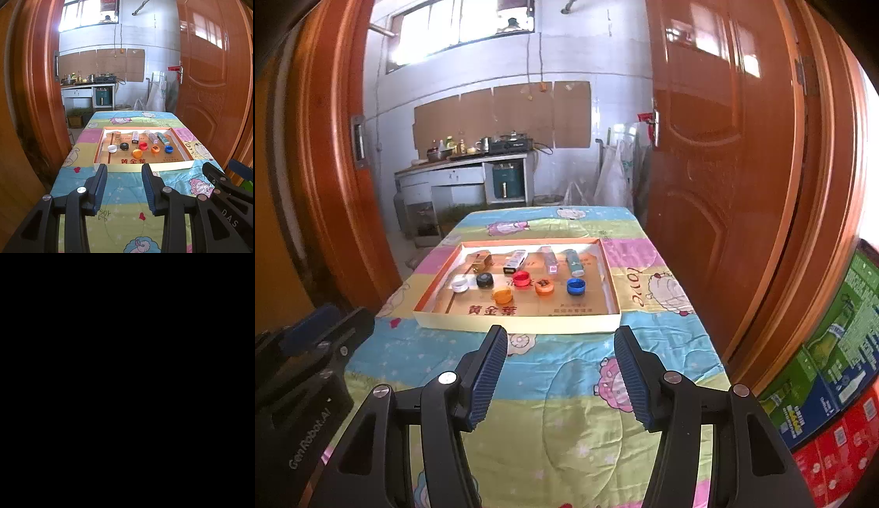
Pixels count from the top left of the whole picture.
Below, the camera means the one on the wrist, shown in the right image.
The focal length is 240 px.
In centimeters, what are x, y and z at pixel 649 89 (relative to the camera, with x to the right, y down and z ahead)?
(81.8, -166.7, 169.1)

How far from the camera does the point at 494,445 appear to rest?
184 millimetres

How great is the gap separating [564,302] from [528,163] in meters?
1.649

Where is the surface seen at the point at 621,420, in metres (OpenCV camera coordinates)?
(0.060, 0.157, 0.207)

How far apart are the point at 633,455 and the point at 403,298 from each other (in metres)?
0.431

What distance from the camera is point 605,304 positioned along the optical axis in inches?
14.26

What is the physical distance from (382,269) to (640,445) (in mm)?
485

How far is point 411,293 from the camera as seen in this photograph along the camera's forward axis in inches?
15.17

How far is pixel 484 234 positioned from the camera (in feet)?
1.996

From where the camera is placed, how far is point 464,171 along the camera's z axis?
1.651 metres

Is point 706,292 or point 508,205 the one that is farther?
point 508,205

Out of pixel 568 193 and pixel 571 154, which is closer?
pixel 568 193

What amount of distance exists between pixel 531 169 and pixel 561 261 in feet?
5.407

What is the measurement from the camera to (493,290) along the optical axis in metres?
0.392

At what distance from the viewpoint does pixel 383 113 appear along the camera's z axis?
5.602 feet

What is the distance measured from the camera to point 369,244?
324mm

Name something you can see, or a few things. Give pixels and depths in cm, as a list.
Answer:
- shallow cardboard tray (521, 324): 30.7 cm
- orange cap (501, 295): 36.7 cm

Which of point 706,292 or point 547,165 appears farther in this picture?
point 547,165
